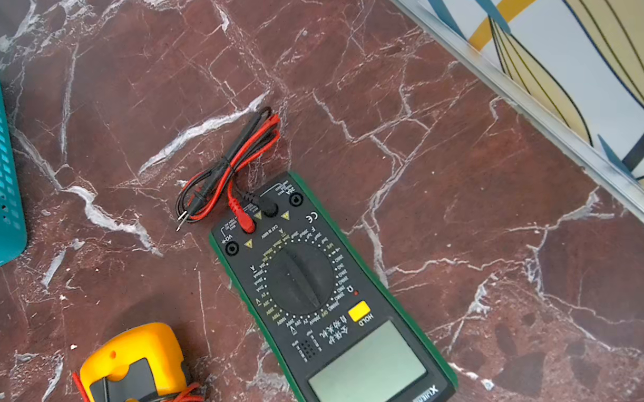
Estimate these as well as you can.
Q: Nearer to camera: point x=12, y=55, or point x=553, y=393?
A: Point x=553, y=393 is closer to the camera.
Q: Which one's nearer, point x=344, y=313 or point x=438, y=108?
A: Point x=344, y=313 is closest.
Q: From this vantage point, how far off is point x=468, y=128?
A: About 29 cm.
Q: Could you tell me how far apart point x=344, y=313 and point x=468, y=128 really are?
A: I'd say 16 cm.
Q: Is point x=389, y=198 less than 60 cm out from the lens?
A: yes
